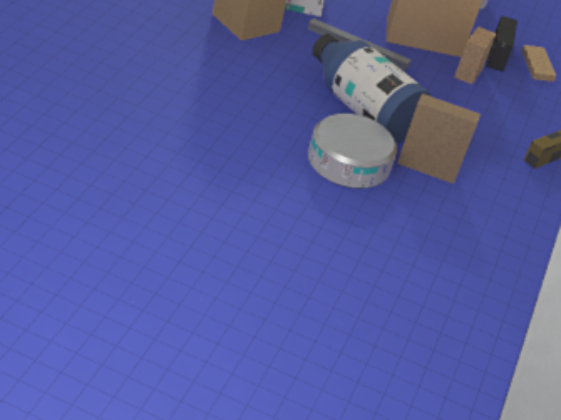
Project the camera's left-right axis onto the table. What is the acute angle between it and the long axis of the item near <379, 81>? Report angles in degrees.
52 degrees.
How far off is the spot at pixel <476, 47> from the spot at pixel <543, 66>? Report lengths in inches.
4.7 inches.
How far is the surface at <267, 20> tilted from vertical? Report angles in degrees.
0 degrees.
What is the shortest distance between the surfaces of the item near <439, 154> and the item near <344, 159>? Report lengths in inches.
0.4 inches.
